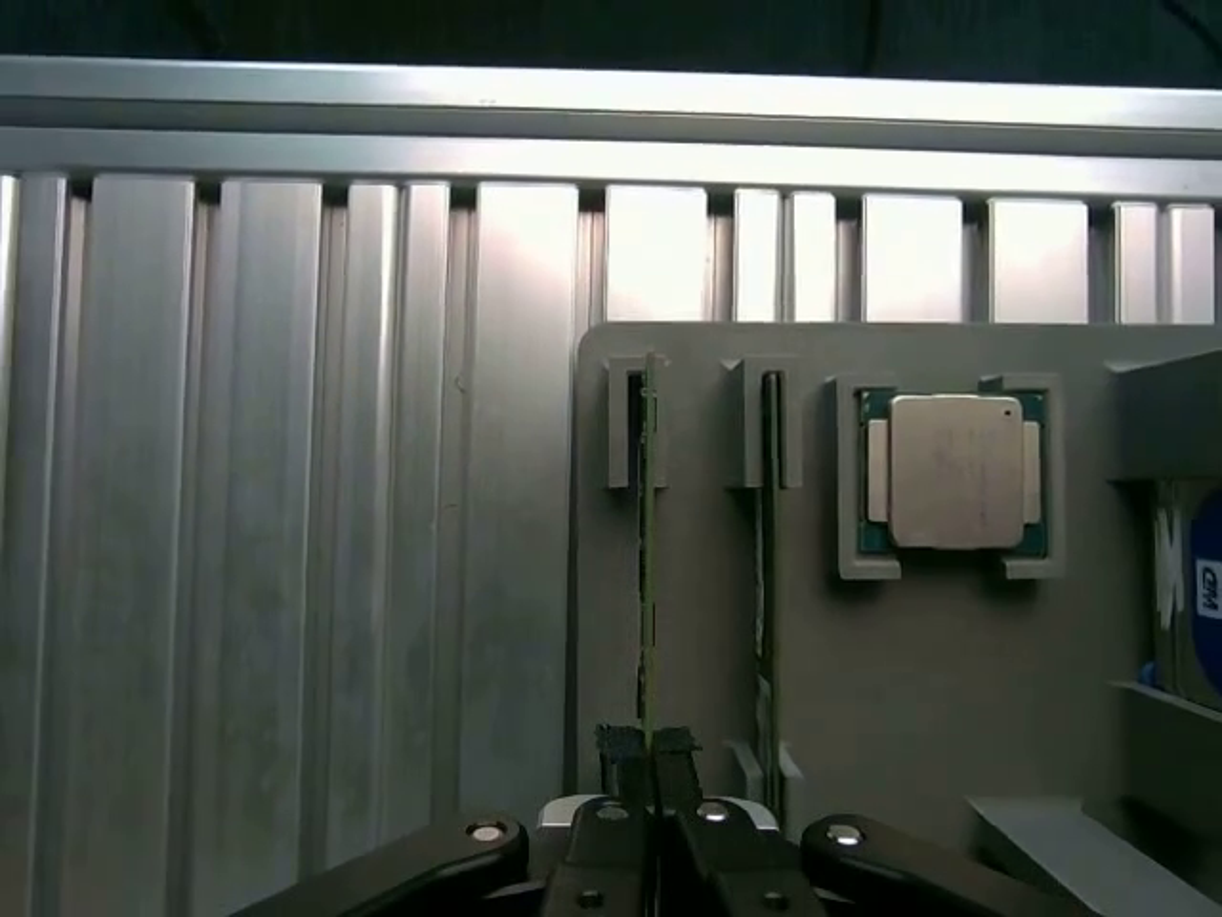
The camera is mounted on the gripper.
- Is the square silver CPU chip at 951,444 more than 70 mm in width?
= no
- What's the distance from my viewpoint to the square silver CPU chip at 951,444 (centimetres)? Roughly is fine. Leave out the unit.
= 21
